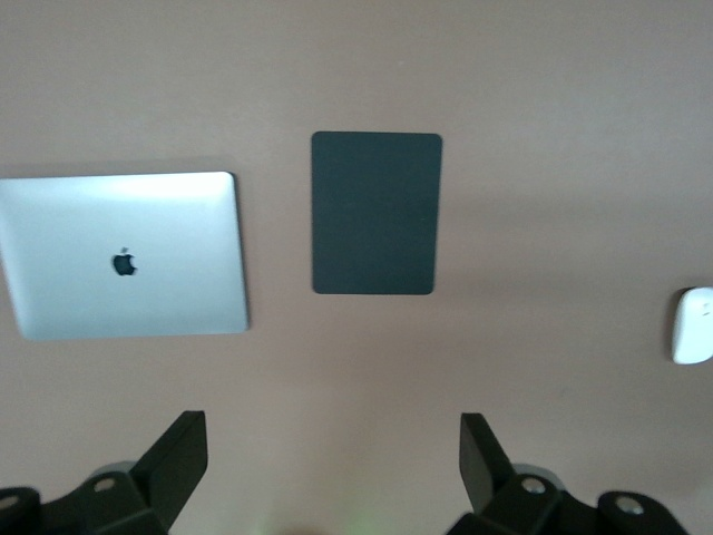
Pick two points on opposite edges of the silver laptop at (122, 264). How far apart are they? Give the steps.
Physical span ≈ 21.1 cm
Endpoints: (120, 177), (125, 336)
Span in pixels = √((125 - 120)² + (336 - 177)²) = 159 px
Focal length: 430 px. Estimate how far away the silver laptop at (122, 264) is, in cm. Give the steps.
Depth = focal length × physical span / span in pixels = 430 × 21.1 / 159 = 57.1 cm
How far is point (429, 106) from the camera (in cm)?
52.8
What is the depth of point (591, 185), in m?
0.557
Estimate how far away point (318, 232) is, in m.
0.561
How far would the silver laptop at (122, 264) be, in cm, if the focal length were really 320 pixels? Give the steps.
Depth = focal length × physical span / span in pixels = 320 × 21.1 / 159 = 42.5 cm
